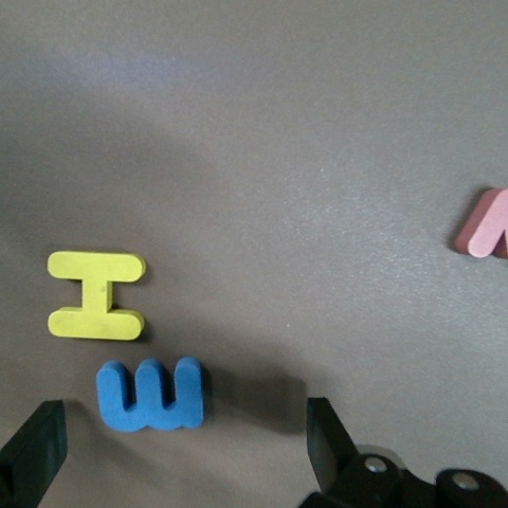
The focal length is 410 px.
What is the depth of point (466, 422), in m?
0.154
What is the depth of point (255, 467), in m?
0.156
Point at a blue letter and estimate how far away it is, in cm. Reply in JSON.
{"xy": [155, 395], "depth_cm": 14.5}
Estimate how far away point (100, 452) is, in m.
0.155
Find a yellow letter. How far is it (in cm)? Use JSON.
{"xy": [95, 295], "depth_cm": 14.0}
